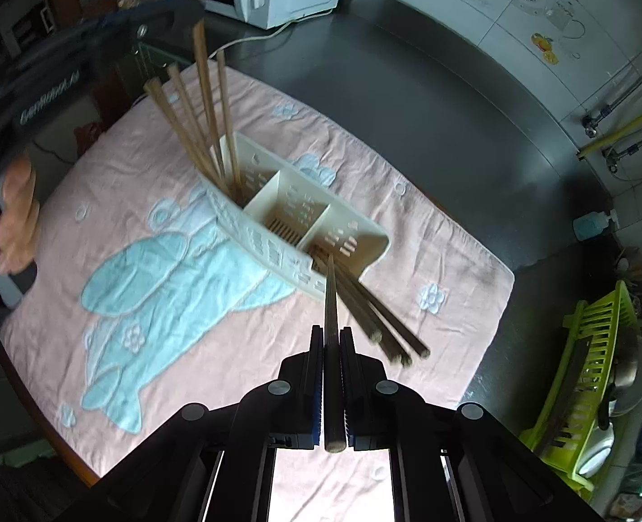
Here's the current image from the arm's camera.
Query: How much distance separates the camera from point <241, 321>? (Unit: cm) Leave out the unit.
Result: 35
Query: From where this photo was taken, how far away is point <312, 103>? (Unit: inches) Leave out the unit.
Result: 19
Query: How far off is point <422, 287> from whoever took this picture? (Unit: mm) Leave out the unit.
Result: 402
